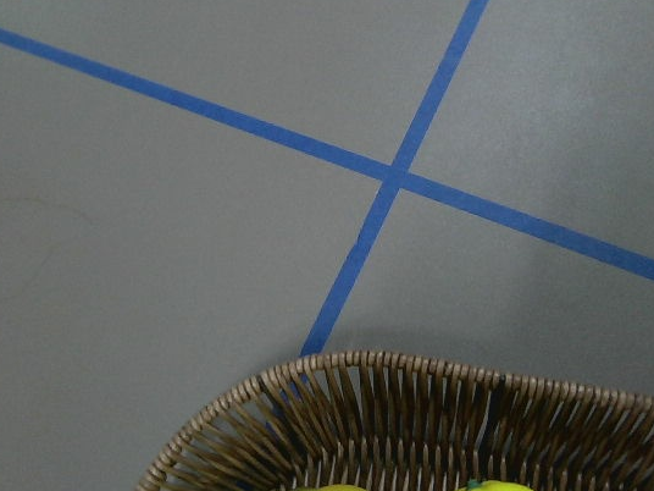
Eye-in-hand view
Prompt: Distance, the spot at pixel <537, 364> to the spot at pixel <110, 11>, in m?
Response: Approximately 0.346m.

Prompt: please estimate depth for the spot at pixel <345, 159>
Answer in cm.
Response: It's roughly 31.8cm from the lens.

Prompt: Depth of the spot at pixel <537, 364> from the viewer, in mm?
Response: It's about 268mm away.

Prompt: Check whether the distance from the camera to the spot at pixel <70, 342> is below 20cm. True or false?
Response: False

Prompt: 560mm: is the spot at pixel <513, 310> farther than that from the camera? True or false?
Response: False

